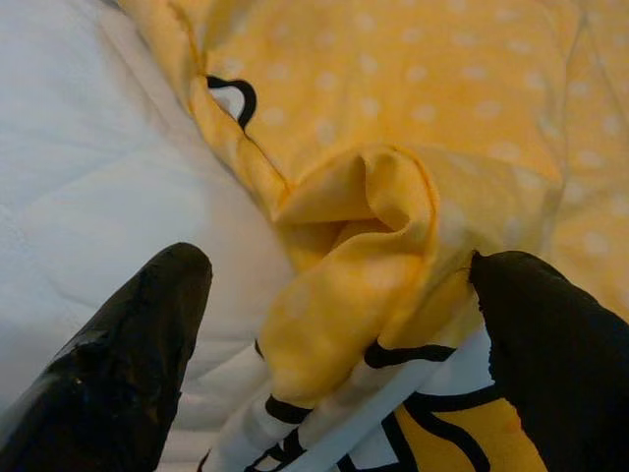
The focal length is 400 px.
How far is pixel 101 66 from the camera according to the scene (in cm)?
20.1

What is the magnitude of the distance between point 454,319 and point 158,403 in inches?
2.95

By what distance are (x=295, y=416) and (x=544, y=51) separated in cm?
18.0

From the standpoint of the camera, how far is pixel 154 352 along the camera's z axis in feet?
0.227

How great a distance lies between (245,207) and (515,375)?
126 millimetres

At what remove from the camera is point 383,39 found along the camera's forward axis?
0.582ft

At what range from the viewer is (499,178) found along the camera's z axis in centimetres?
11.1

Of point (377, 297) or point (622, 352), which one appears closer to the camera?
point (622, 352)

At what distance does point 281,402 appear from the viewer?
4.69 inches

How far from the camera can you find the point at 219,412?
16.9 centimetres

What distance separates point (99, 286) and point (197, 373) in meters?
0.055

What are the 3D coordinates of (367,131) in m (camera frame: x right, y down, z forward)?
(0.022, -0.041, 0.159)

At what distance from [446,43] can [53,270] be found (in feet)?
0.637

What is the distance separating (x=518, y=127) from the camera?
0.489 feet

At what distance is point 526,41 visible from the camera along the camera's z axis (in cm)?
17.2

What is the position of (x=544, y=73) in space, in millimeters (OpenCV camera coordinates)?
(98, -67, 165)

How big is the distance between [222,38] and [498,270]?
0.161 m

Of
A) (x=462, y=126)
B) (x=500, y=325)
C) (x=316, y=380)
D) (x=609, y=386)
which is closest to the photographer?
(x=609, y=386)

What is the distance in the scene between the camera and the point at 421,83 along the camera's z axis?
165 mm

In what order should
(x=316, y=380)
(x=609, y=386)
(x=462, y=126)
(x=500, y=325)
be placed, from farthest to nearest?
(x=462, y=126)
(x=316, y=380)
(x=500, y=325)
(x=609, y=386)

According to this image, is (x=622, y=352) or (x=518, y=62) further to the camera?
(x=518, y=62)

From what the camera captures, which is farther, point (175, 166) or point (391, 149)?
point (175, 166)

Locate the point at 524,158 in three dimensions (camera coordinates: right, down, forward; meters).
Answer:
(0.077, -0.027, 0.142)
